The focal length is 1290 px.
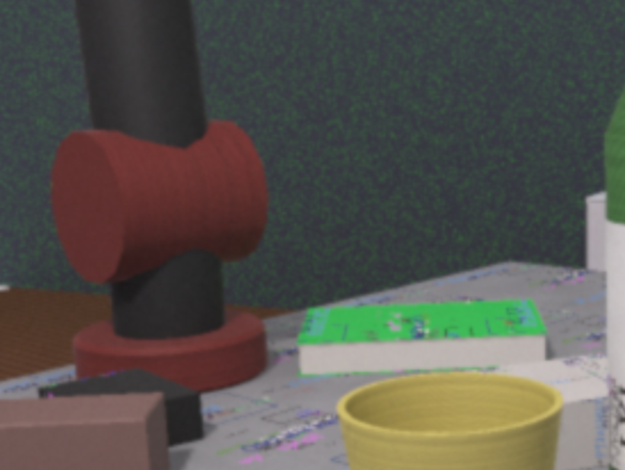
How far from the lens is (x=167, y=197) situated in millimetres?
865

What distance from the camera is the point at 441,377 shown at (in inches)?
21.07

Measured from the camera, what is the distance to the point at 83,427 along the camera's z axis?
668mm

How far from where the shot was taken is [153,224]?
0.862m

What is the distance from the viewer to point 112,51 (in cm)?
87.7
